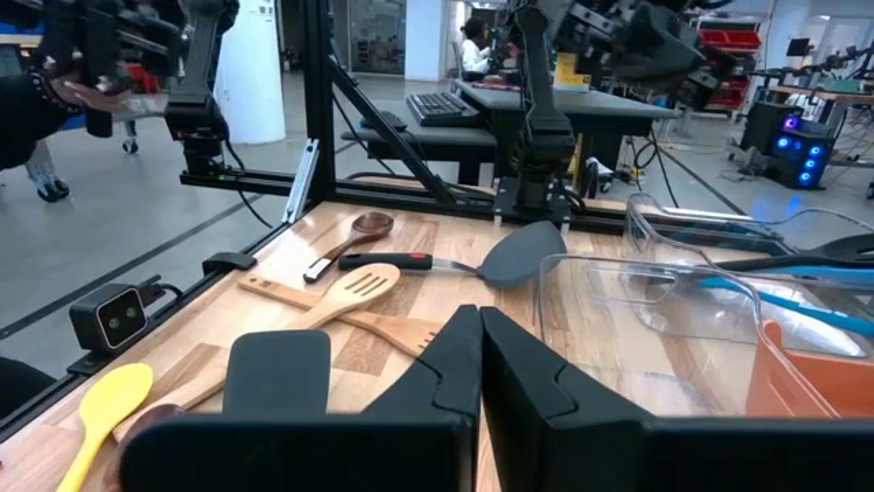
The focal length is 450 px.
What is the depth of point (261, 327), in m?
0.443
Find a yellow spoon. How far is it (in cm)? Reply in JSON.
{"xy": [116, 394], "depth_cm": 33.6}
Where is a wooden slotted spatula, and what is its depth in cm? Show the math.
Pixel: (369, 282)
Edge pixels: (299, 317), (398, 268)
Size in pixels = sqrt((398 - 299)^2 + (317 - 268)^2) = 110 px
Physical size: about 12.6 cm
Depth = focal length * physical size / size in pixels = 450 * 12.6 / 110 = 51.5 cm
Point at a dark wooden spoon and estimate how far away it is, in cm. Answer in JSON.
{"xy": [372, 226], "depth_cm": 65.1}
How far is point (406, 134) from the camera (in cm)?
101.5
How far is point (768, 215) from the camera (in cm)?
340.8
